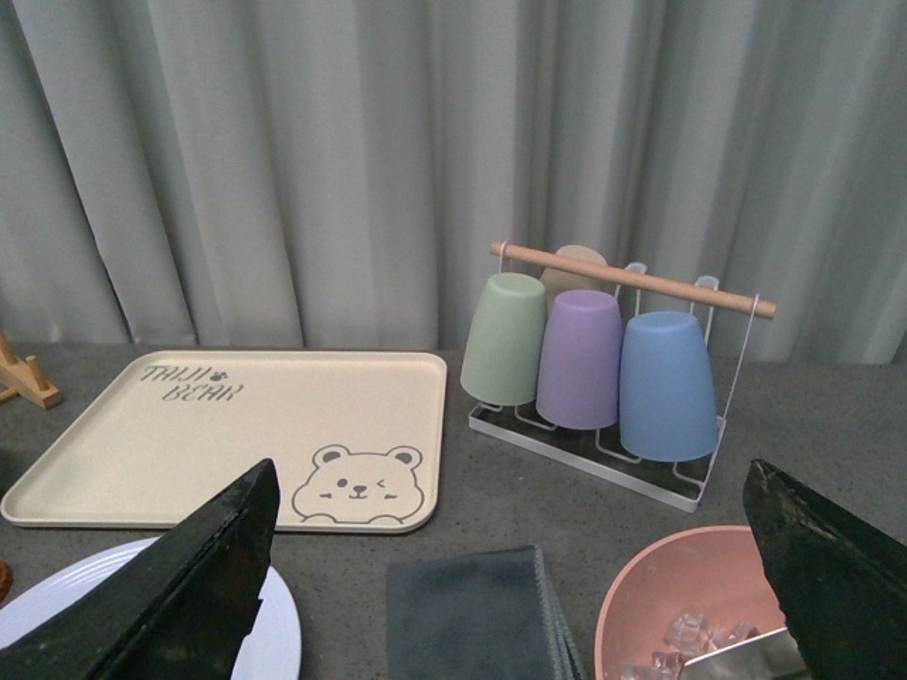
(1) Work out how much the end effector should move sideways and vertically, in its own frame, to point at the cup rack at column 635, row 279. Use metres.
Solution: It's 0.148 metres to the right and 0.125 metres down in the gripper's frame.
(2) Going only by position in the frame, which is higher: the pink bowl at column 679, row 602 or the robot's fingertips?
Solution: The robot's fingertips are higher in the frame.
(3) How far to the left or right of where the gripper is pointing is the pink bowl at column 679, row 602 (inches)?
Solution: Roughly 5.2 inches to the right.
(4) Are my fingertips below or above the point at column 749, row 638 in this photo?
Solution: The fingertips appear above the point at column 749, row 638 in the photo.
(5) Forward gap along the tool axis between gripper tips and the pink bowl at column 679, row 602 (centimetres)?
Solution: About 14.6 centimetres, forward only.
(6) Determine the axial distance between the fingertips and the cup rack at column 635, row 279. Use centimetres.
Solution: About 37.7 centimetres.
